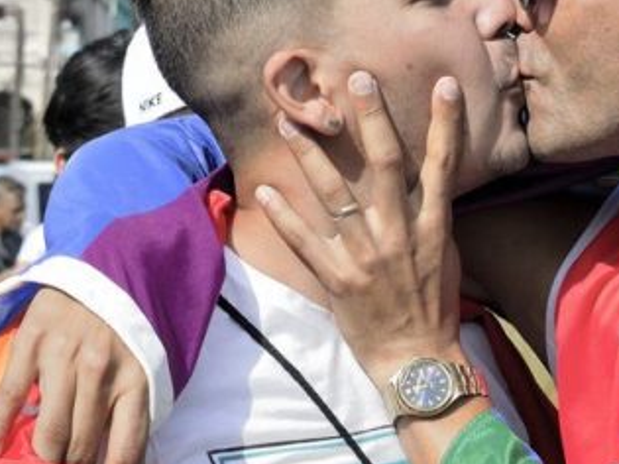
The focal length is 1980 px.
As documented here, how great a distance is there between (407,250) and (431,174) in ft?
0.36

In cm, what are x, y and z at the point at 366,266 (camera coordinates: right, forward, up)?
(6, 223, -4)

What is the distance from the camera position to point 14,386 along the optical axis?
2.34m

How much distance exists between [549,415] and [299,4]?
0.66m

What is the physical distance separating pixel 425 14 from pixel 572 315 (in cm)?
43

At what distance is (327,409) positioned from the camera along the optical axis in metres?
2.45

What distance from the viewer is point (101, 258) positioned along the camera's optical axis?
2474 mm

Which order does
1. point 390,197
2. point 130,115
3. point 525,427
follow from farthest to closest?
point 130,115 > point 525,427 > point 390,197

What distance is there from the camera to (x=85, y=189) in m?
2.84

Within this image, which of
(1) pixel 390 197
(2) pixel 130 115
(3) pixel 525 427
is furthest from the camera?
(2) pixel 130 115

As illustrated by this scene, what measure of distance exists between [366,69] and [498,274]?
43 cm

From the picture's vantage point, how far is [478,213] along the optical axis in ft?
8.92

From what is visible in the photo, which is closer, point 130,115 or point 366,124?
point 366,124

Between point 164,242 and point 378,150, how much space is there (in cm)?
33

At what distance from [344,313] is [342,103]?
312 millimetres

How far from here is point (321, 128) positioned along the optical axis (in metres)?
2.42

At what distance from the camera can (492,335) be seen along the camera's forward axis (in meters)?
2.68

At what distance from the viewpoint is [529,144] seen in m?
2.53

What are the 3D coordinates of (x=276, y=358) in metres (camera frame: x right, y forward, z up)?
(-0.04, 2.46, -0.16)

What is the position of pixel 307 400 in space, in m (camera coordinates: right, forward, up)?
(0.00, 2.46, -0.21)

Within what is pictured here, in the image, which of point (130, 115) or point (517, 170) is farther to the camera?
point (130, 115)

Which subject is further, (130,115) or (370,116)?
(130,115)

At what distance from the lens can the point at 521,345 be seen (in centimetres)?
274
